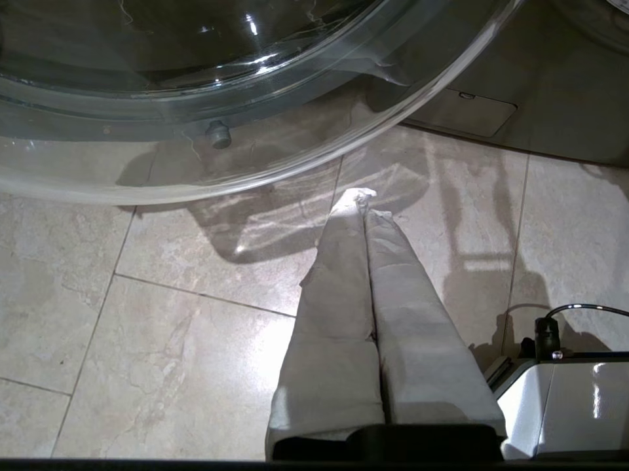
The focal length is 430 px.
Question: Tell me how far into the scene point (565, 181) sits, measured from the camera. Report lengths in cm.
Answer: 76.8 cm

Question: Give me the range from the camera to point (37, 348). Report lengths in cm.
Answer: 70.3 cm

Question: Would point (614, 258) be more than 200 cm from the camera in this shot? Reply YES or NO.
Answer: NO

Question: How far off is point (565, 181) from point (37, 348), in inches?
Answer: 37.7 in

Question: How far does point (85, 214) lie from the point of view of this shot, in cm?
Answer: 75.4 cm

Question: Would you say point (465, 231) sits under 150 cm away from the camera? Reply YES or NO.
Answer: YES

